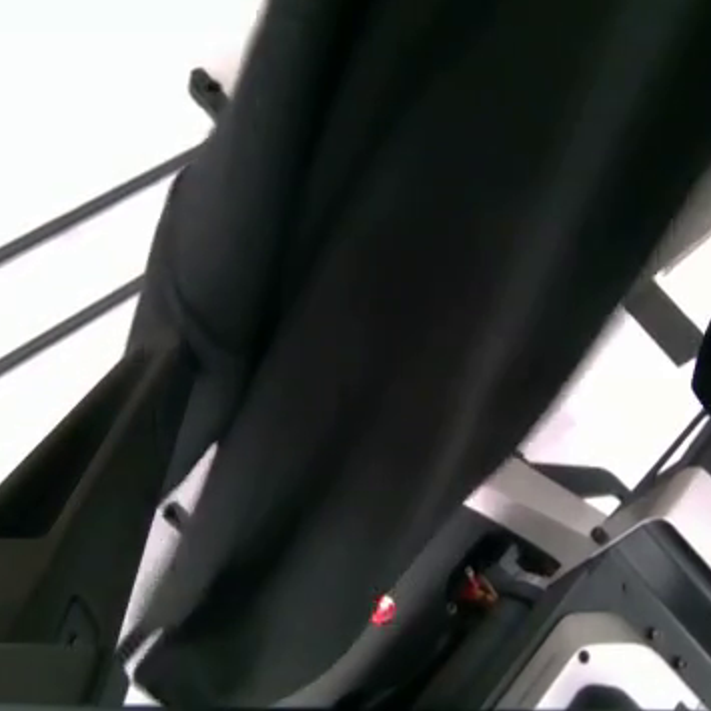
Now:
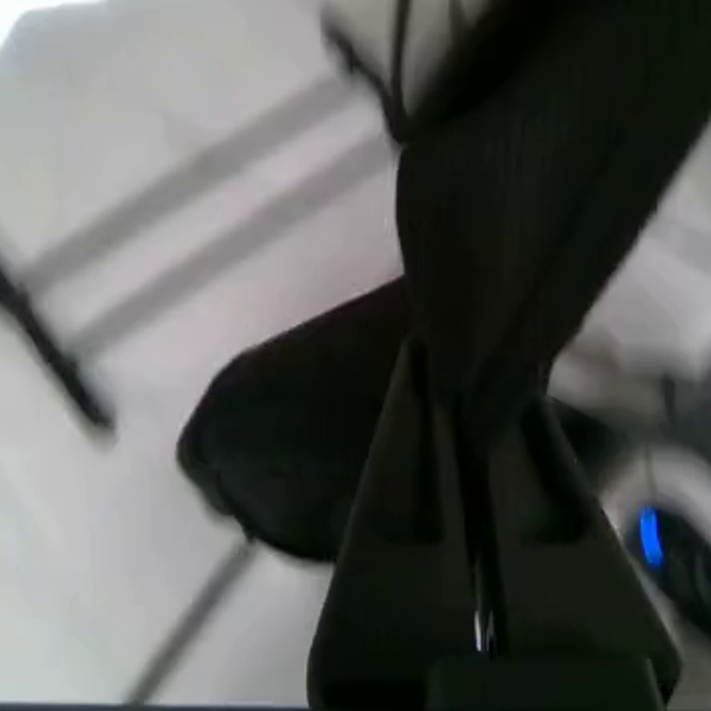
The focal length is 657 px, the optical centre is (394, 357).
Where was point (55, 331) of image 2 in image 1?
out of view
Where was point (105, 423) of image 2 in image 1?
out of view
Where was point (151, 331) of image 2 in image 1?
out of view
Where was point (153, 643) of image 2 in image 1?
out of view
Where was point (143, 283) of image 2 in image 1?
out of view
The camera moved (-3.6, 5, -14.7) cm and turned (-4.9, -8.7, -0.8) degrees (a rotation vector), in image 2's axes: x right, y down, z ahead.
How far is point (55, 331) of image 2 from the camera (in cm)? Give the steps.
In image 1: out of view, so can't triangulate
Depth by eye ≈ 102.7 cm
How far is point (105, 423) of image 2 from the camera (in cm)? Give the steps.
In image 1: out of view, so can't triangulate
Depth by eye ≈ 98.9 cm
